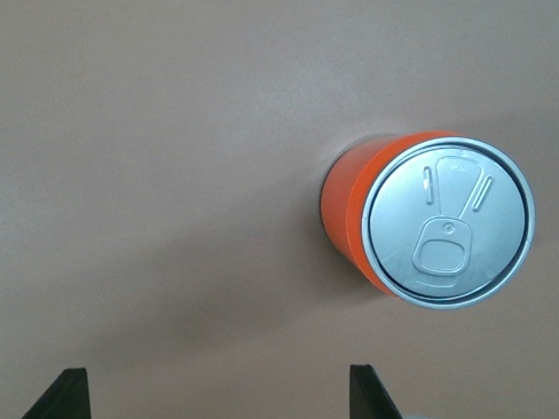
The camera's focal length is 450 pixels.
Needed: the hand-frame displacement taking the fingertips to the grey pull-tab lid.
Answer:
right: 8 inches, then up: 1 inch, then forward: 10 inches
